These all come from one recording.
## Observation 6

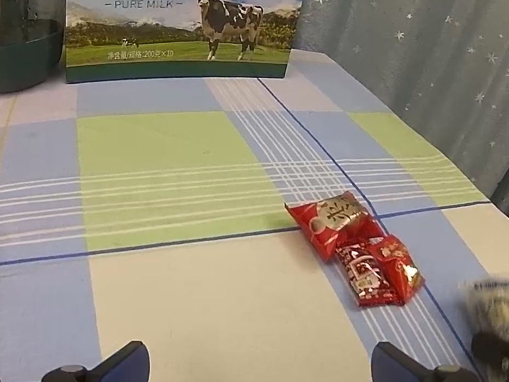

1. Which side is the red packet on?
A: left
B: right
B: right
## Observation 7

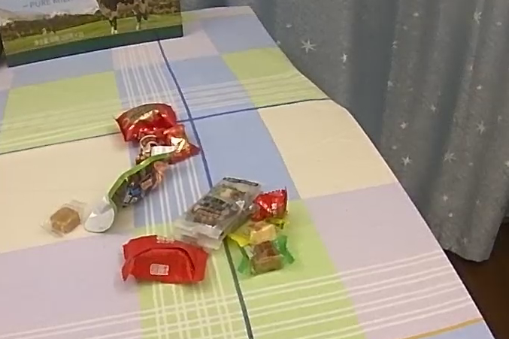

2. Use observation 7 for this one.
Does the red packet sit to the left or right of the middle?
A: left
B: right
A: left
